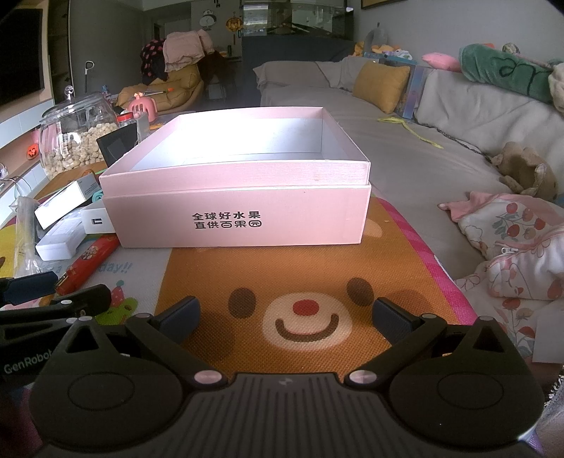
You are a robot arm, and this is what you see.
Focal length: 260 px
Compute the depth of the pink box at (242, 218) in camera coordinates. 18.2 centimetres
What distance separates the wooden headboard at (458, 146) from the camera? I can't spot any wooden headboard.
For this image, determine the depth of pixel (246, 357). 13.0 centimetres
